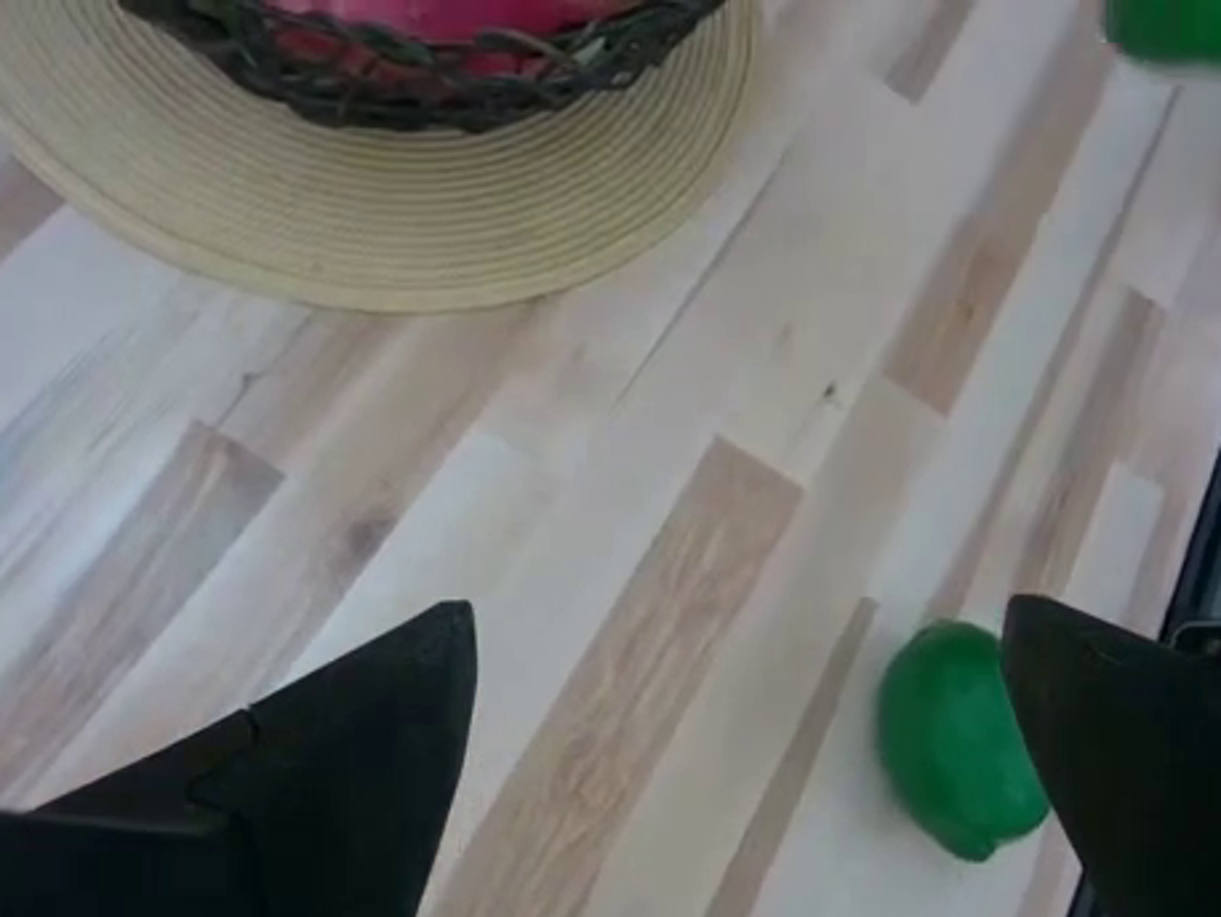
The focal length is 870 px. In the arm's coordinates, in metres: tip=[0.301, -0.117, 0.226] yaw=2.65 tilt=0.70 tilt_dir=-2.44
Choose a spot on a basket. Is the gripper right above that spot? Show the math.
Basket: pixel (425, 89)
Where the gripper would land: (505, 713)
Gap right in the image ≈ -0.049 m
Gap up in the image ≈ 0.211 m
Image right, in the arm's axes = (cos(yaw), sin(yaw)) = (cos(2.65), sin(2.65)) = (-0.882, 0.472)
Image up, in the arm's axes = (-sin(yaw), cos(yaw)) = (-0.472, -0.882)
Move = gap right * image right + gap up * image up = -0.049 * (-0.882, 0.472) + 0.211 * (-0.472, -0.882) = (-0.056, -0.209) m
Target = tip + move = (0.301, -0.117) + (-0.056, -0.209) = (0.245, -0.326) m
Length of the move = sqrt((-0.056)^2 + (-0.209)^2) = 0.216 m
Lined up (within 0.02 m)? 0.216 >= 0.02, so no
